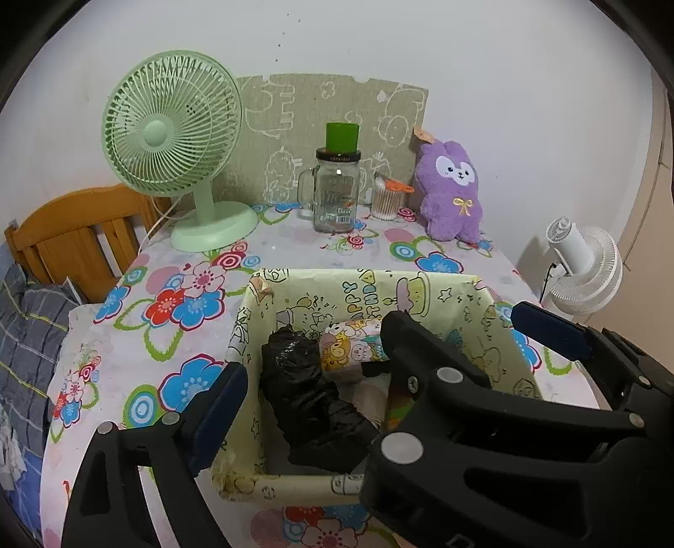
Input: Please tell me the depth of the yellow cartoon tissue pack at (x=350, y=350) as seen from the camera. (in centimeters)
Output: 18.6 cm
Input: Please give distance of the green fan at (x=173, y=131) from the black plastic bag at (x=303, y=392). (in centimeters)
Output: 32.0 cm
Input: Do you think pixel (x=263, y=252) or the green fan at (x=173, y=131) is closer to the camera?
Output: the green fan at (x=173, y=131)
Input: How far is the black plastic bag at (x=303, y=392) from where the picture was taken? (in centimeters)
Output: 15.8 cm
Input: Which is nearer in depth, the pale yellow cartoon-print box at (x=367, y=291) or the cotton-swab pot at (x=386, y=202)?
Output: the pale yellow cartoon-print box
